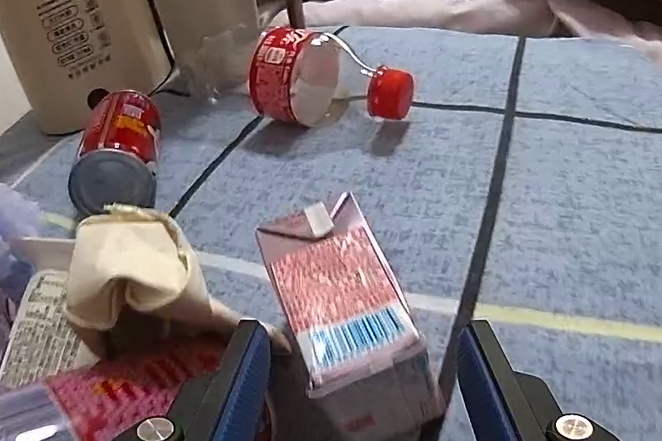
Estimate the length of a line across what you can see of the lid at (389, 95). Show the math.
True span ≈ 2.9 cm
Endpoints: (386, 119), (394, 68)
Apparent span = √((394 - 386)² + (119 - 68)²) = 52 px
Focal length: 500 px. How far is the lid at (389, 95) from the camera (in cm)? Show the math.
Distance = focal length · true span / apparent span = 500 · 2.9 / 52 = 27.9 cm
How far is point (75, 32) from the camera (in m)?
0.317
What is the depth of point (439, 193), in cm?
24.3
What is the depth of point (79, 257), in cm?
11.9
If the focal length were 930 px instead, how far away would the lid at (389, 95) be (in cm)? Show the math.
Distance = focal length · true span / apparent span = 930 · 2.9 / 52 = 51.9 cm
